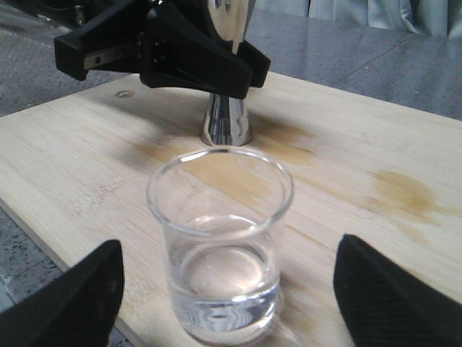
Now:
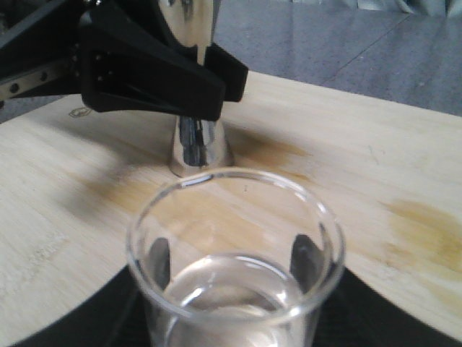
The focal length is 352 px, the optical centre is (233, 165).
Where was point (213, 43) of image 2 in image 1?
[244, 40]
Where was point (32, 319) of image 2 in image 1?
[102, 227]
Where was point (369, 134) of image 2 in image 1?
[365, 124]
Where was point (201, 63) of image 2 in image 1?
[235, 53]
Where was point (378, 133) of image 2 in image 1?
[373, 124]
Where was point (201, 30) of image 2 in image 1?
[238, 27]
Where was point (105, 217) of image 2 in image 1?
[151, 168]
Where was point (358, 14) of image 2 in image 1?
[367, 31]
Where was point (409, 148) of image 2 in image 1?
[396, 136]
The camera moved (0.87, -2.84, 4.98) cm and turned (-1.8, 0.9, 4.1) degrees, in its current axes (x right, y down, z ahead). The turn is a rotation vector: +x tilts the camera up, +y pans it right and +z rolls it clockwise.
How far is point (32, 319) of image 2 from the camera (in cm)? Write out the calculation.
In image 1: (102, 227)
Lens distortion: small
Without the rotation = (102, 227) rotated by (1.8, -0.9, -4.1) degrees = (101, 225)
Parallax in y = 225 - 319 = -94 px
Pixels from centre = 225 - 165 = 60 px
Depth = (focal length * move down - pixels from centre * move ahead) / parallax = (352 * (-2.84) - 60 * 4.98) / (-94) = (-999.68 - 298.8) / (-94) = -1298.48 / (-94) = 13.8 cm
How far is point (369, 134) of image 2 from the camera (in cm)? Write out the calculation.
In image 1: (365, 124)
Lens distortion: small
Without the rotation = (365, 124) rotated by (1.8, -0.9, -4.1) degrees = (356, 104)
Parallax in y = 104 - 134 = -30 px
Pixels from centre = 104 - 165 = -61 px
Depth = (focal length * move down - pixels from centre * move ahead) / parallax = (352 * (-2.84) - (-61) * 4.98) / (-30) = (-999.68 - (-303.78)) / (-30) = -695.9 / (-30) = 23.2 cm
